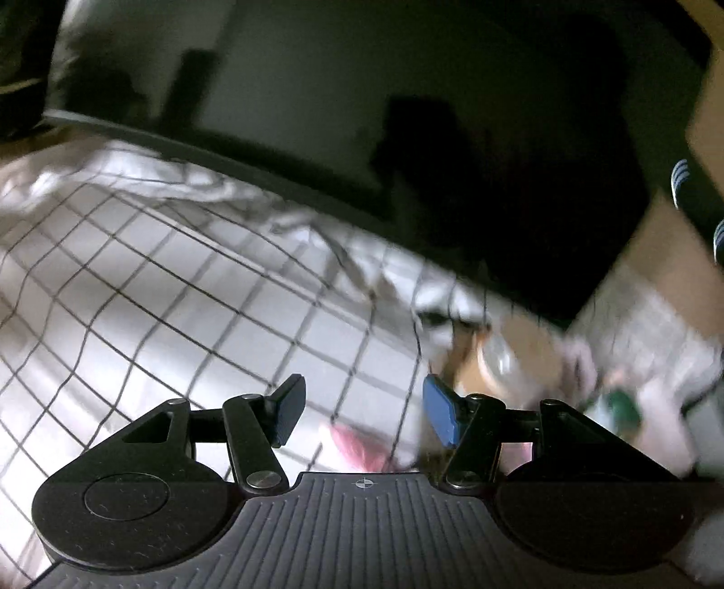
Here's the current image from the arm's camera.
the checked cloth seen at (150, 295) → pixel (97, 219) length: 10.7 cm
pixel (384, 358) → pixel (165, 315) length: 16.9 cm
the large dark glossy panel seen at (407, 135) → pixel (388, 284) length: 17.1 cm
pixel (285, 190) → pixel (277, 303) length: 11.0 cm
the large dark glossy panel seen at (407, 135) depth value: 25.5 cm
lens-to-checked cloth seen at (150, 295) distance: 21.5 cm
